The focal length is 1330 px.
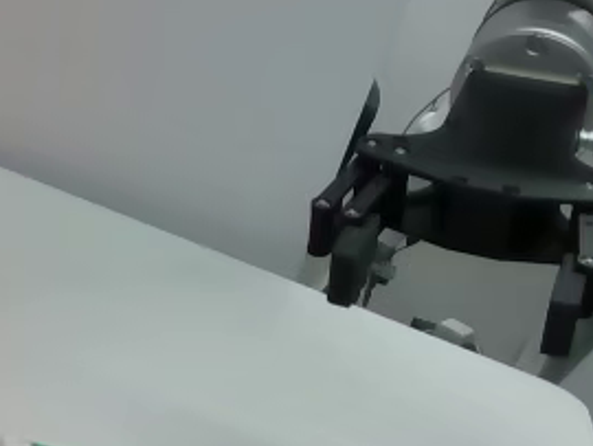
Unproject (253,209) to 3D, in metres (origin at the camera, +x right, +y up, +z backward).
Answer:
(-0.030, 0.009, -0.944)

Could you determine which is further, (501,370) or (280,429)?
(501,370)

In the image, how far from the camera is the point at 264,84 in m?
0.92

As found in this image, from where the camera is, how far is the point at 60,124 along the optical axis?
3.032 feet

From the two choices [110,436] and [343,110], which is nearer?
[110,436]

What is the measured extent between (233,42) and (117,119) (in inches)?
3.82

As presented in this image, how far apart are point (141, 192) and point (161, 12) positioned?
0.13 m

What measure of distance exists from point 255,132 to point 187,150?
49 millimetres

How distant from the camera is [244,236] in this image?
3.112ft

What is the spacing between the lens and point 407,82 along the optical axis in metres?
2.62

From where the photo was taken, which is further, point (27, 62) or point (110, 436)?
point (27, 62)

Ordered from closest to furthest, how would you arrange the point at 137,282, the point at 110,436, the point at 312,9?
1. the point at 110,436
2. the point at 137,282
3. the point at 312,9

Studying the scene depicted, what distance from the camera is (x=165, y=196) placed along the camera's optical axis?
940 mm

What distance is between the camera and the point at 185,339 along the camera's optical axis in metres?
0.74

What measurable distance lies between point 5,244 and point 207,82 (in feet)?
0.71

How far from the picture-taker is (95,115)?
92.3 centimetres

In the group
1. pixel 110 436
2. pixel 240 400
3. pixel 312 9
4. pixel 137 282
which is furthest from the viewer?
pixel 312 9

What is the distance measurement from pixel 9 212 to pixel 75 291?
108 mm

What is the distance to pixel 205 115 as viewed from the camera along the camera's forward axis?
92.4cm

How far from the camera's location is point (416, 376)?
32.15 inches

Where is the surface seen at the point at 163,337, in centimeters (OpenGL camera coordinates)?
(-7.2, -6.3, -72.7)

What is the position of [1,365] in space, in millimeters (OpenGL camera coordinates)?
(-138, -67, -617)

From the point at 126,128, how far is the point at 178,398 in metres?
0.32
